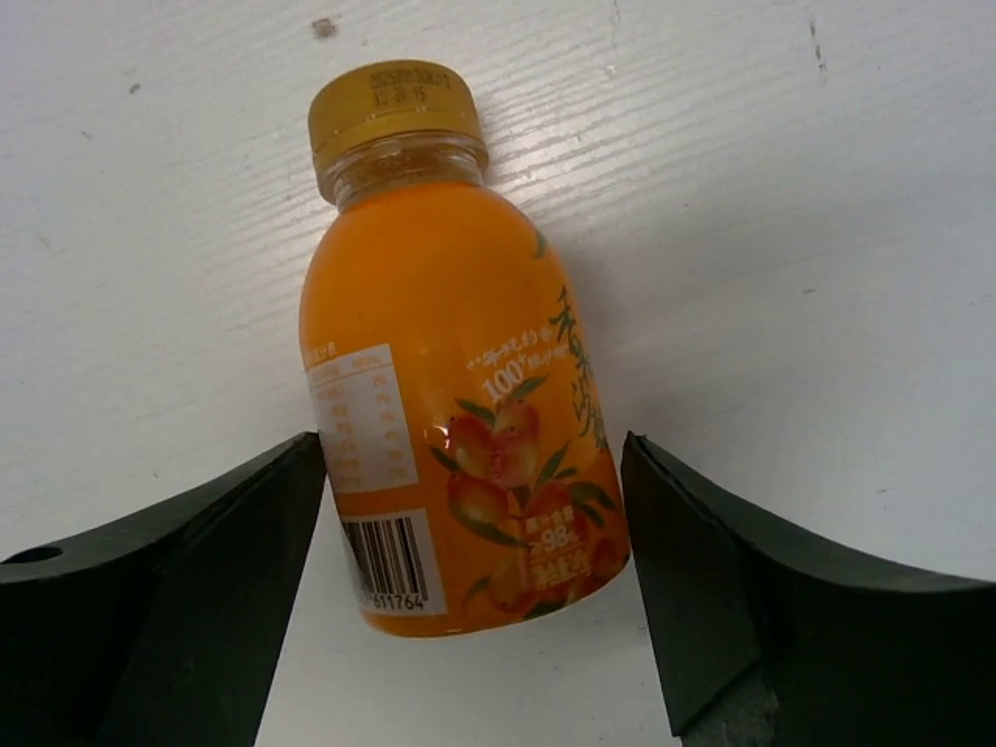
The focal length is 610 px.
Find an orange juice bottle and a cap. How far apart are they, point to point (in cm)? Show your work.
Orange juice bottle: pixel (472, 470), depth ≈ 10.8 cm
Cap: pixel (399, 97), depth ≈ 12.0 cm
Difference in the image plane ≈ 7.4 cm
Depth difference = 12.0 - 10.8 = 1.2 cm
Straight-line distance = √(difference in the image plane² + depth difference²) = √(7.4² + 1.2²) = 7.5 cm
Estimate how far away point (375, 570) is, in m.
0.114
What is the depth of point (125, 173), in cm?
17.1
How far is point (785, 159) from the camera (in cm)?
16.1
